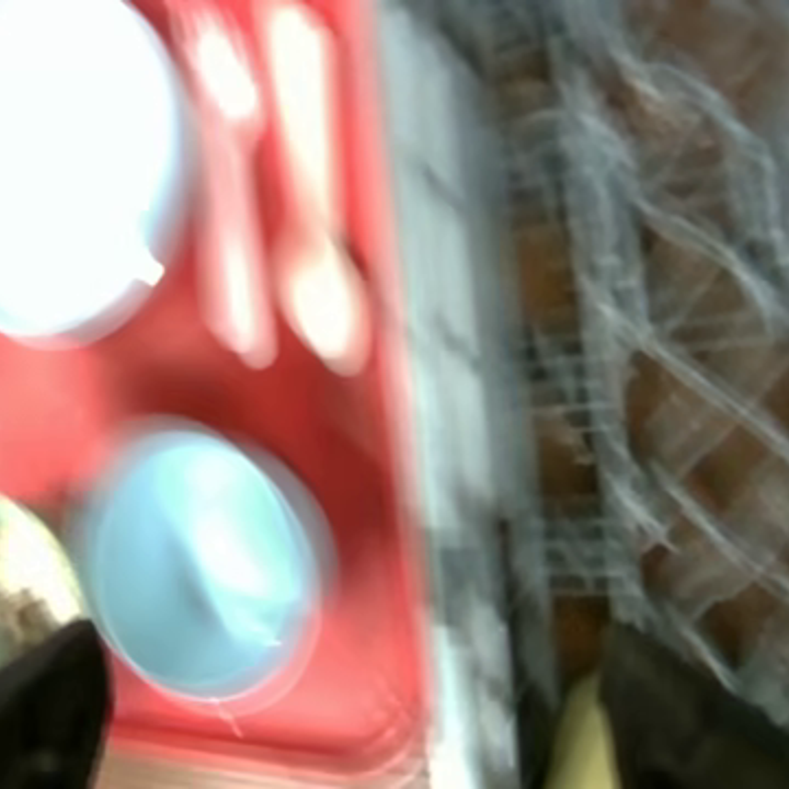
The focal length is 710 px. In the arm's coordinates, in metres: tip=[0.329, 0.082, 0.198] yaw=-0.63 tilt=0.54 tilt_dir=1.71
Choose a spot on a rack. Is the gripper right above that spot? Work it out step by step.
Rack: pixel (757, 329)
Spot straight below the gripper: (553, 456)
Gap right in the picture ≈ 0.069 m
Gap up in the picture ≈ 0.049 m
Picture right, in the arm's axes = (cos(yaw), sin(yaw)) = (cos(-0.63), sin(-0.63)) = (0.808, -0.589)
Picture up, in the arm's axes = (-sin(yaw), cos(yaw)) = (0.589, 0.808)
Move = gap right * picture right + gap up * picture up = 0.069 * (0.808, -0.589) + 0.049 * (0.589, 0.808) = (0.085, -0.001) m
Target = tip + move = (0.329, 0.082) + (0.085, -0.001) = (0.414, 0.081) m
Length of the move = sqrt(0.085^2 + (-0.001)^2) = 0.085 m
Lined up (within 0.02 m)? 0.085 >= 0.02, so no
